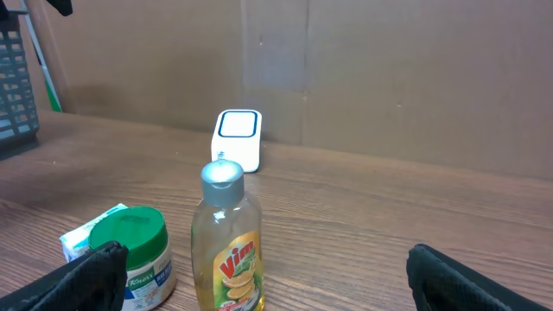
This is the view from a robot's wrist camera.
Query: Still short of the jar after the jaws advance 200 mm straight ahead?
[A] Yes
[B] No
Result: B
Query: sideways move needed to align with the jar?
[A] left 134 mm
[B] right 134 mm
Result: A
